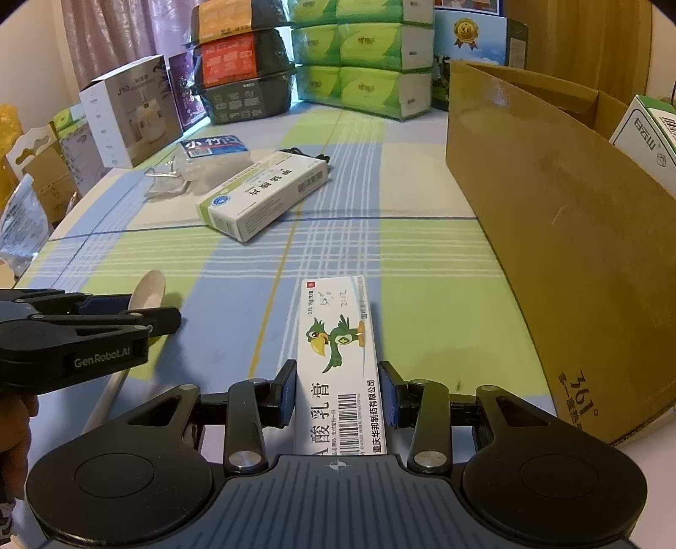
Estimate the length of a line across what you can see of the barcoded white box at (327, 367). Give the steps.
True size ≈ 3.3 cm
Edge pixels: (297, 369), (376, 364)
Apparent size = √((376 − 297)² + (369 − 364)²) = 79 px
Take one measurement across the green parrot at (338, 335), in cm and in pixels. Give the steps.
True size ≈ 2.5 cm
Edge pixels: (312, 348), (363, 325)
Apparent size = √((363 − 312)² + (348 − 325)²) = 56 px
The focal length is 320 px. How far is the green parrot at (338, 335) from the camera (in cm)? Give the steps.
Depth = focal length × true size / apparent size = 320 × 2.5 / 56 = 14.3 cm
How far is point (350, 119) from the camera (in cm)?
46.9
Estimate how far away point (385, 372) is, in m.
0.12
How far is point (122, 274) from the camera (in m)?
0.26
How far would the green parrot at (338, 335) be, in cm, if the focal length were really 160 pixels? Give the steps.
Depth = focal length × true size / apparent size = 160 × 2.5 / 56 = 7.1 cm
